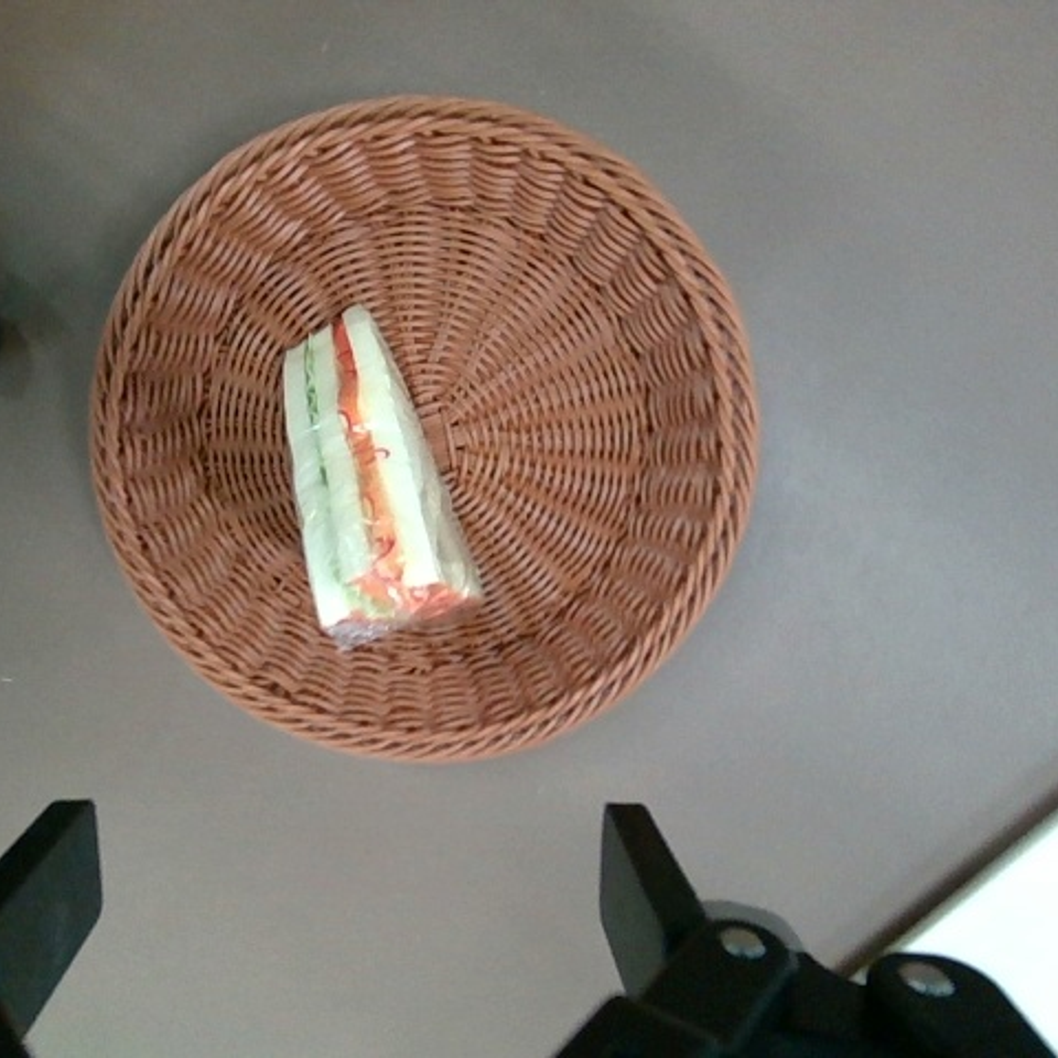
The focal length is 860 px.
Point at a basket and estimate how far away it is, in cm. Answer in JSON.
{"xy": [633, 287], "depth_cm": 37.6}
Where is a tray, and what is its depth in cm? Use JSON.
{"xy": [1045, 915], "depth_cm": 46.4}
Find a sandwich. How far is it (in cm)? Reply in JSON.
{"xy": [371, 481], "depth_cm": 33.3}
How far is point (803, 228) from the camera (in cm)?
39.5
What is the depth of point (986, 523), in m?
0.422
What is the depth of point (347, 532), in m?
0.323
